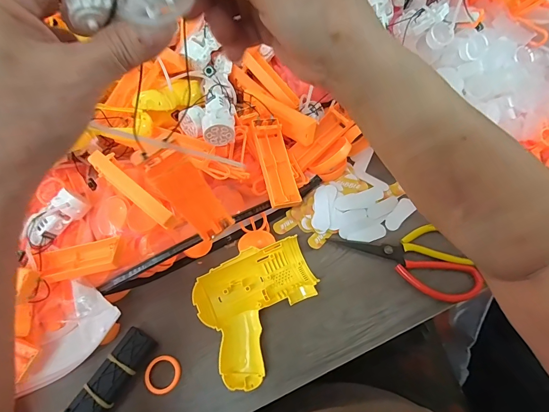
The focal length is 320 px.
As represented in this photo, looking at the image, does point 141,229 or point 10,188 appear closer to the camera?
point 10,188

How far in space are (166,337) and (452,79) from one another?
0.452 metres

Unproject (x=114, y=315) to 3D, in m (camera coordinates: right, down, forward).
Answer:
(-0.165, 0.113, 0.332)

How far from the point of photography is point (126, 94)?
39.5cm

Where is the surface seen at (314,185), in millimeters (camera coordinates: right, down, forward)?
(50, -25, 405)

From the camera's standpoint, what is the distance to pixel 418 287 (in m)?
0.367

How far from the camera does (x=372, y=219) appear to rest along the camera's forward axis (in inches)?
15.83

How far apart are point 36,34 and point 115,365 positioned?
0.302 m

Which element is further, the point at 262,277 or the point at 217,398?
the point at 262,277

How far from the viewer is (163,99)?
1.215 ft

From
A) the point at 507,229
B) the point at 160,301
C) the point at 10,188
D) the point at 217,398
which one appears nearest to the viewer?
the point at 10,188

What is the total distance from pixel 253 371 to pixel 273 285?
9.1 centimetres

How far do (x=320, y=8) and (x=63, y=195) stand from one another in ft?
1.073

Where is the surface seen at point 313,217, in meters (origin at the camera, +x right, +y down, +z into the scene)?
(0.049, 0.014, 0.404)

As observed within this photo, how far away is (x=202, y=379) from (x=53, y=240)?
220mm

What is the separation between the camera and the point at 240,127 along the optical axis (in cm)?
38.4

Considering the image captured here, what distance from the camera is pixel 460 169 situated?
0.633ft

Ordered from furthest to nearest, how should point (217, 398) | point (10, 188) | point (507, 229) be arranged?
1. point (217, 398)
2. point (507, 229)
3. point (10, 188)

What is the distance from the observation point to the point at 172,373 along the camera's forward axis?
1.099 feet

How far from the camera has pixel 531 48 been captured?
429 mm

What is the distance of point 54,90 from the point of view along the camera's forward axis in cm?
13.2

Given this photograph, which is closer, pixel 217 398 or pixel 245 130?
pixel 217 398

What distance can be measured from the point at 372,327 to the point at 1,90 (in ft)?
1.187
